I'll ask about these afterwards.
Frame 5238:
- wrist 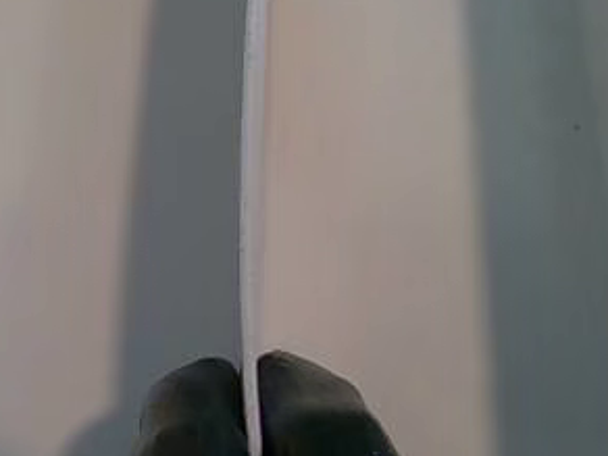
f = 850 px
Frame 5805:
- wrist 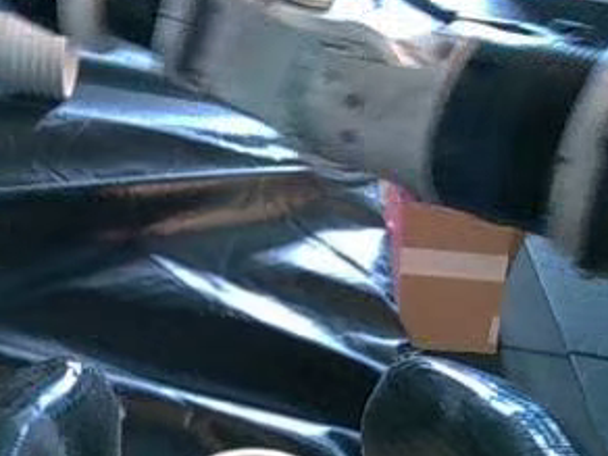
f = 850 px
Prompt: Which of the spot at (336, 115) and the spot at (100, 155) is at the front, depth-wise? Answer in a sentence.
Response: Measured from the camera, the closer of the spot at (336, 115) and the spot at (100, 155) is the spot at (336, 115).

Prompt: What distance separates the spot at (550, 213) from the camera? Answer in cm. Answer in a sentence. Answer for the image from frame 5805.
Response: From the lens, the spot at (550, 213) is about 26.5 cm away.

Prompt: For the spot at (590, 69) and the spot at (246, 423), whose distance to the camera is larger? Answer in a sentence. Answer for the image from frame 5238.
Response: Comparing the spot at (590, 69) with the spot at (246, 423), the object at greater depth is the spot at (590, 69).

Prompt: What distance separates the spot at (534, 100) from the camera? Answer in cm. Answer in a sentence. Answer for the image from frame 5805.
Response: From where the picture was taken, the spot at (534, 100) is about 26.2 cm away.

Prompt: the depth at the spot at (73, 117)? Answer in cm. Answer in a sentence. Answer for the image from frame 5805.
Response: The distance between the lens and the spot at (73, 117) is 43.6 cm.

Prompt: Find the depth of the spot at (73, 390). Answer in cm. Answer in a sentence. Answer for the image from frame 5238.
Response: The z-distance from the camera to the spot at (73, 390) is 12.0 cm.

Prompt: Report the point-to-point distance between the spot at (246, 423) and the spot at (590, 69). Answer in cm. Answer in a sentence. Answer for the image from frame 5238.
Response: The direct distance between the spot at (246, 423) and the spot at (590, 69) works out to 8.6 cm.

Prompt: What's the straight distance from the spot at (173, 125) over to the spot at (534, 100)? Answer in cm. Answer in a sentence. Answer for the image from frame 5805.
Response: Measured in 3D, the distance from the spot at (173, 125) to the spot at (534, 100) is 23.2 cm.

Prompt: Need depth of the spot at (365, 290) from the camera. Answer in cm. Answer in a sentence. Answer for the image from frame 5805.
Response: The z-distance from the camera to the spot at (365, 290) is 36.0 cm.

